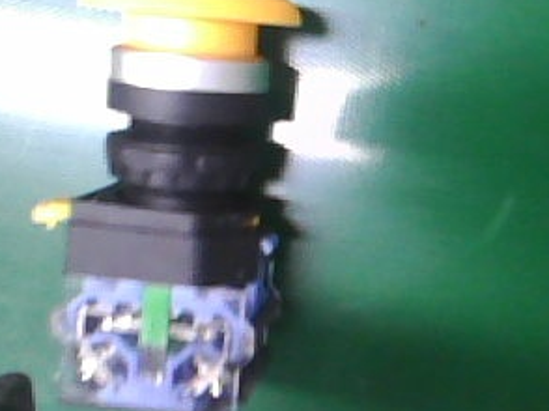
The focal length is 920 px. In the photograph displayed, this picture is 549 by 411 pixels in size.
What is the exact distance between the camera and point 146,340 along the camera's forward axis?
0.538 feet

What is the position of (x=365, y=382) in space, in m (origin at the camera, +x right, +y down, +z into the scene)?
(0.019, 0.036, 0.188)

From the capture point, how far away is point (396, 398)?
0.188 m

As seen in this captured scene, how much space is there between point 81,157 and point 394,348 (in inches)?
2.96

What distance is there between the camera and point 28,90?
0.632ft

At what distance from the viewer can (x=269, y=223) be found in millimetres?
188

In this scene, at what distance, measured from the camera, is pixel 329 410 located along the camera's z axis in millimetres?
190

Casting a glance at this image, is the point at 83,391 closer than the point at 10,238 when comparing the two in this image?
Yes

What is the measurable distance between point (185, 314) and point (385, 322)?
1.77 inches

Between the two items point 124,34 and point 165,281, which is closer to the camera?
point 165,281

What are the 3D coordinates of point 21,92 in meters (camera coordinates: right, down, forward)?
(-0.052, -0.023, 0.193)

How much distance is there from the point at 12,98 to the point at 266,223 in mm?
58

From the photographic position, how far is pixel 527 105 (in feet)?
0.583

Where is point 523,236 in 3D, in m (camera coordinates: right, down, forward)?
(0.050, 0.006, 0.181)

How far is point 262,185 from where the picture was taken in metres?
0.187

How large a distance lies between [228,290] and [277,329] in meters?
0.030

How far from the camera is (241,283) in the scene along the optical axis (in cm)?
16.4

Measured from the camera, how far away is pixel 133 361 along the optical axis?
165 millimetres

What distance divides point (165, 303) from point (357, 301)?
0.044 metres

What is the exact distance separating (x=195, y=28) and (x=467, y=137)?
5.8cm

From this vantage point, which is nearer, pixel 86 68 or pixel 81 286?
pixel 81 286
